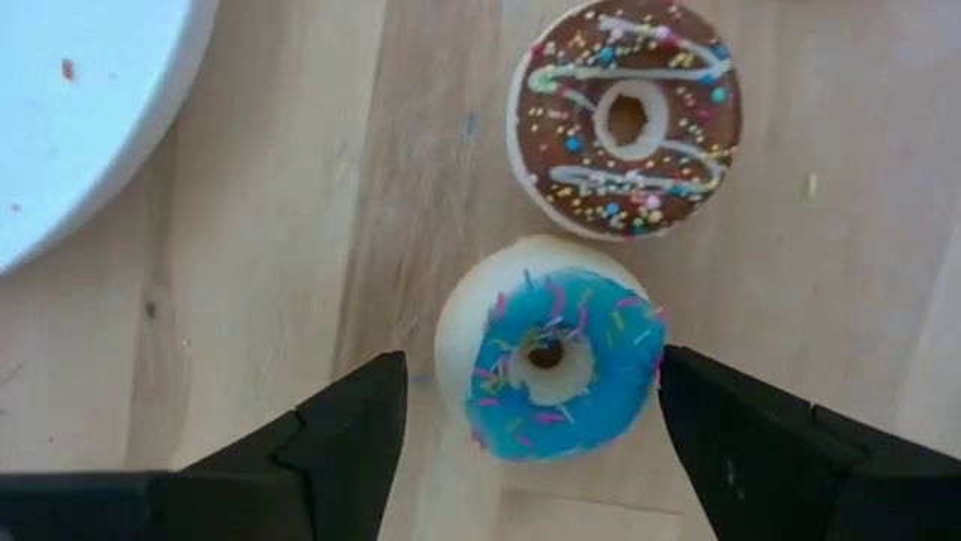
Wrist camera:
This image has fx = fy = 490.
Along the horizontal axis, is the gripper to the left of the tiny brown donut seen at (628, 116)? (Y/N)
Y
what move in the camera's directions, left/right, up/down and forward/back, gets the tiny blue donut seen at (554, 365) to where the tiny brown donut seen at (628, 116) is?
Right: 1.5cm, up: 5.0cm, back: 0.1cm
